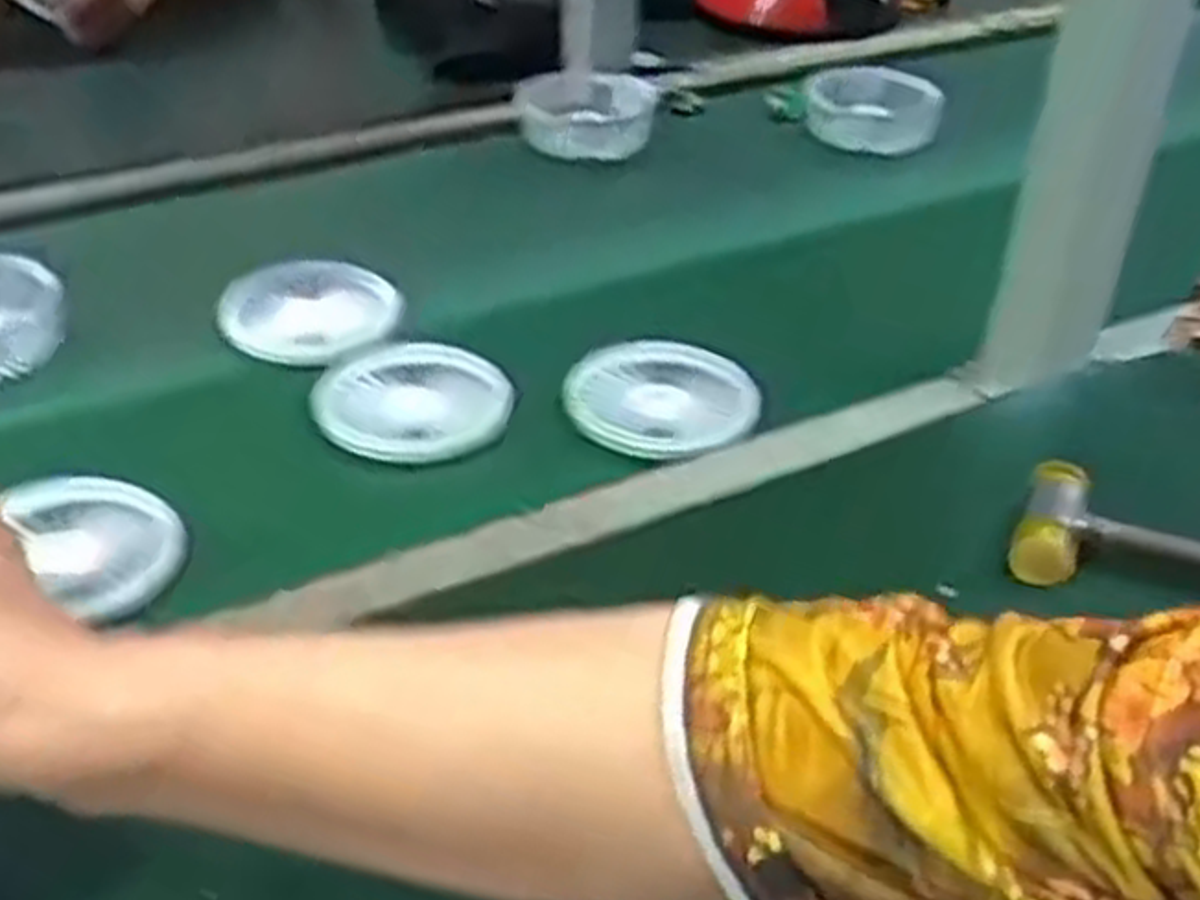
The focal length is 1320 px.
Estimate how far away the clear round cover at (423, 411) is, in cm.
63.9
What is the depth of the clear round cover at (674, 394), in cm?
64.6
